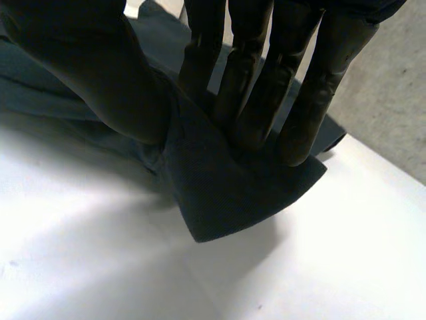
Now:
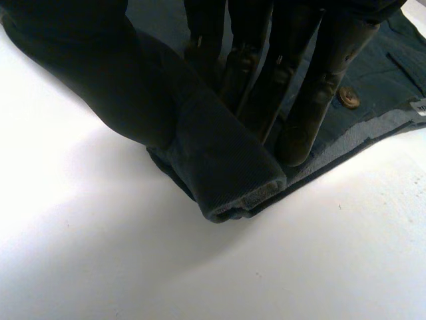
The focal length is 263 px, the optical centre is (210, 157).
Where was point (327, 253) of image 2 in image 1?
out of view
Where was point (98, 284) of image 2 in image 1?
out of view
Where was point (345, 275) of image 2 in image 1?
out of view
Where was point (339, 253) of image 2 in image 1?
out of view
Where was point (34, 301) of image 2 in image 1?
out of view
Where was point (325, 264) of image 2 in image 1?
out of view
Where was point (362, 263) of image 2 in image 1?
out of view
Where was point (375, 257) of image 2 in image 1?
out of view
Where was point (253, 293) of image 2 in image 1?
out of view
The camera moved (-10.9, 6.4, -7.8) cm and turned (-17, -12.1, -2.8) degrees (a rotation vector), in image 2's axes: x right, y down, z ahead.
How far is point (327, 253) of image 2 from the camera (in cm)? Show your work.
Same point in image 1: out of view, so can't triangulate
Depth by eye ≈ 13.7 cm
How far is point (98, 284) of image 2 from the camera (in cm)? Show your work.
Same point in image 1: out of view, so can't triangulate
Depth by eye ≈ 10.5 cm
